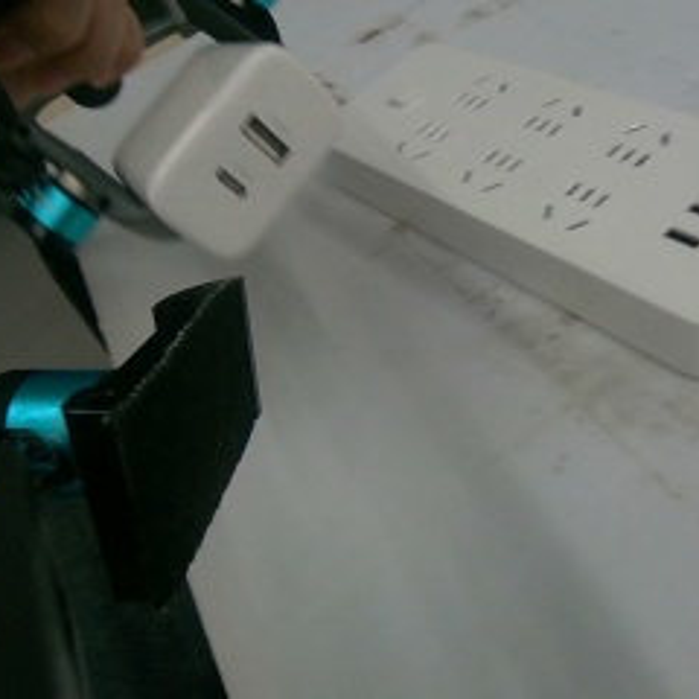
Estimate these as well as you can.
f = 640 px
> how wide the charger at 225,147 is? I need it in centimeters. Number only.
4.4
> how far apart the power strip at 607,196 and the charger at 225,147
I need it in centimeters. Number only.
13.7
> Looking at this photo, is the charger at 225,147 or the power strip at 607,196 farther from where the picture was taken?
power strip
